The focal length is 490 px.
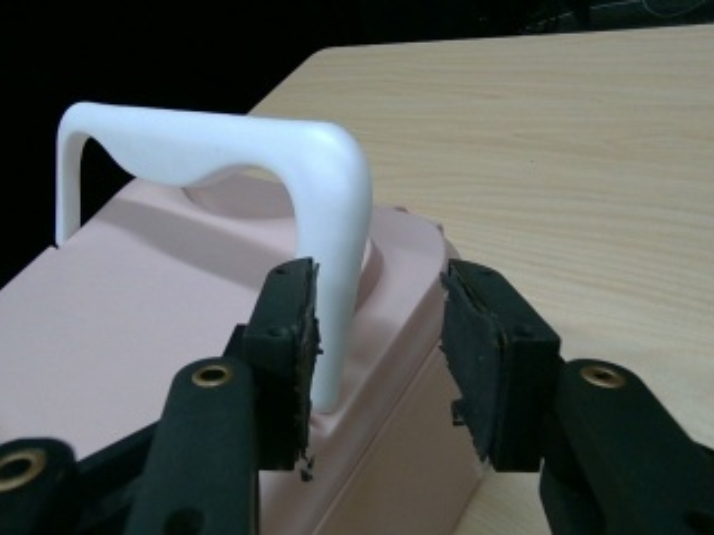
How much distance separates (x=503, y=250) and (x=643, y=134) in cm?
14.6

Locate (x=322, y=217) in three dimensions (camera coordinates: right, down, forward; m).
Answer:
(-0.009, -0.012, 0.119)

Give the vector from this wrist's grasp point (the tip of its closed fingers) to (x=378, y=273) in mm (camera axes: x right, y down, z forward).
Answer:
(3, -7, 50)

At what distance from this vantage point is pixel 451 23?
157.5 cm

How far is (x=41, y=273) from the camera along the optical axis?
23.2 centimetres

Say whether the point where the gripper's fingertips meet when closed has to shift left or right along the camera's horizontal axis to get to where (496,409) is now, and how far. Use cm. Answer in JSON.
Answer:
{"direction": "right", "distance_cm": 1.8}

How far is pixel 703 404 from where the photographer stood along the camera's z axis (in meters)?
0.24

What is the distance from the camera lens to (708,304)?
0.886 feet

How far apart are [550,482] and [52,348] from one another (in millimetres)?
191

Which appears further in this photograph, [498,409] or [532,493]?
[532,493]

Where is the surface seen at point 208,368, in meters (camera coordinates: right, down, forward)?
(-0.022, 0.015, 0.070)

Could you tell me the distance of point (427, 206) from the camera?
400 millimetres

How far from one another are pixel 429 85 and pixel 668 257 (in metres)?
0.32

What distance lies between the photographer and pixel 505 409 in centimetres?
7.8

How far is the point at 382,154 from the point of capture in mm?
471

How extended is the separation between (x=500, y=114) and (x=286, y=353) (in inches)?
16.91

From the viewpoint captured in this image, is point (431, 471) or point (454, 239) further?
point (454, 239)

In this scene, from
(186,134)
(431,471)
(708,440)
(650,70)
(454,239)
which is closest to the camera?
(186,134)

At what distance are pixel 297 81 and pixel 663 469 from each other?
0.67 meters

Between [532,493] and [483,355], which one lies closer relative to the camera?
[483,355]

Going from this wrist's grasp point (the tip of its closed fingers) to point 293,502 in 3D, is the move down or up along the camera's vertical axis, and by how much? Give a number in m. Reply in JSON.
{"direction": "down", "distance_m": 0.055}

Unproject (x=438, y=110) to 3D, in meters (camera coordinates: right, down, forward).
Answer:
(0.081, -0.158, 0.490)

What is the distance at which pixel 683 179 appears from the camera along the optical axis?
1.083 feet

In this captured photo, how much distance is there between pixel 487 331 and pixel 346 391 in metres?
0.07

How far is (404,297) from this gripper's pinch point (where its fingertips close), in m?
0.04

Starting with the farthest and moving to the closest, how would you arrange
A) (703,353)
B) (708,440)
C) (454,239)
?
(454,239) > (703,353) > (708,440)

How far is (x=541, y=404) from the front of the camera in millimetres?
78
